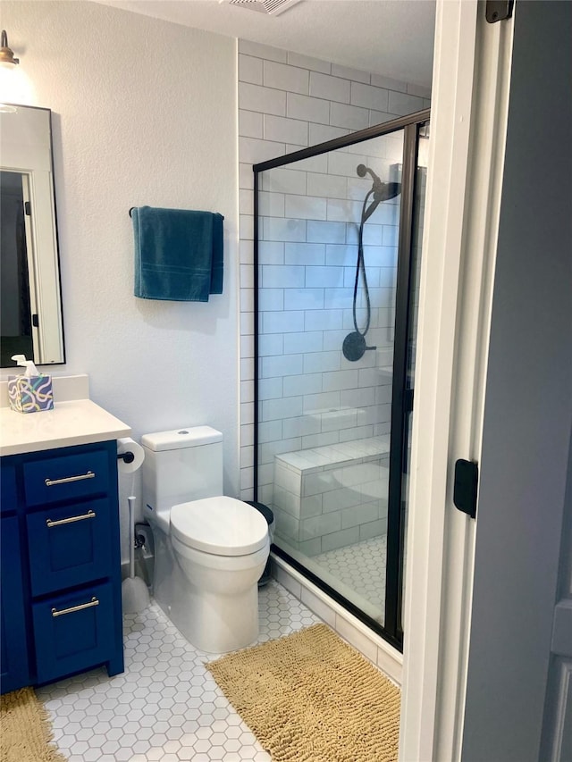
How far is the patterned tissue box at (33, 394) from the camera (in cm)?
212.3
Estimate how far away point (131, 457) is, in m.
2.12
